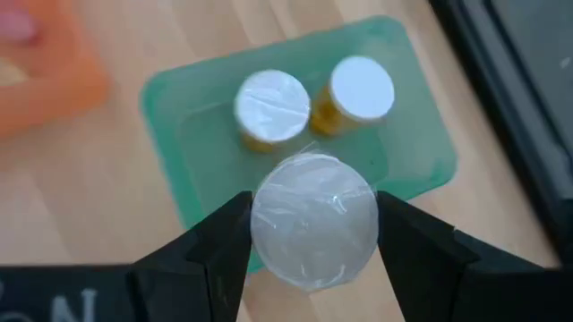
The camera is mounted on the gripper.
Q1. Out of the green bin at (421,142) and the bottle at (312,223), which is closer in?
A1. The bottle.

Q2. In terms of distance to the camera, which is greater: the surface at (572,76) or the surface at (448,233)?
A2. The surface at (572,76).

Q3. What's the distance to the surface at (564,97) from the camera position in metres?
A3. 0.314 m.

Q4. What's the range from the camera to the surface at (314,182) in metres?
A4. 0.099 m.

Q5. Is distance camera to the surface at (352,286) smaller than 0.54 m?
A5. Yes.

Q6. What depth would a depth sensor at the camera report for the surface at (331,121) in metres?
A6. 0.210 m.

